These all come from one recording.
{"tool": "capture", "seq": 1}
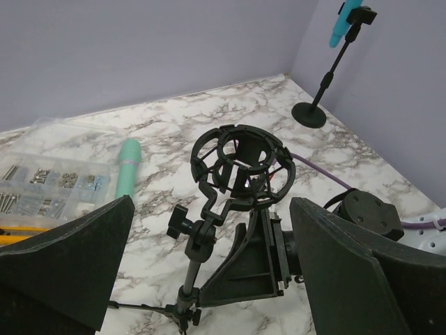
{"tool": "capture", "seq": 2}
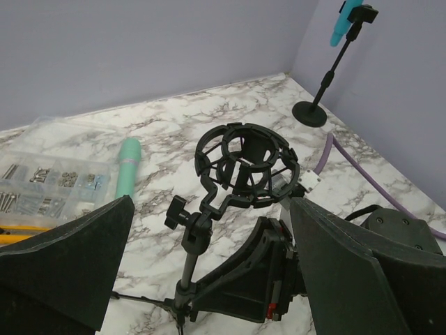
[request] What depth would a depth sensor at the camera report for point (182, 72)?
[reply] 75.4 cm.
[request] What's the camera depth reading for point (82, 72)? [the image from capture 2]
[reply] 60.1 cm.
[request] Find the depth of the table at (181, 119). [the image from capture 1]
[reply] 72.8 cm.
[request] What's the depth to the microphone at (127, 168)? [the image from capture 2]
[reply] 54.5 cm.
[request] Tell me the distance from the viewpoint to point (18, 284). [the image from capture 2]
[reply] 6.6 cm.
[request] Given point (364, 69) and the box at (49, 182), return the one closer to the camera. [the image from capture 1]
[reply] The box at (49, 182).
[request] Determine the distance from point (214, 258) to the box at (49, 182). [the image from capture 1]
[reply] 35.4 cm.
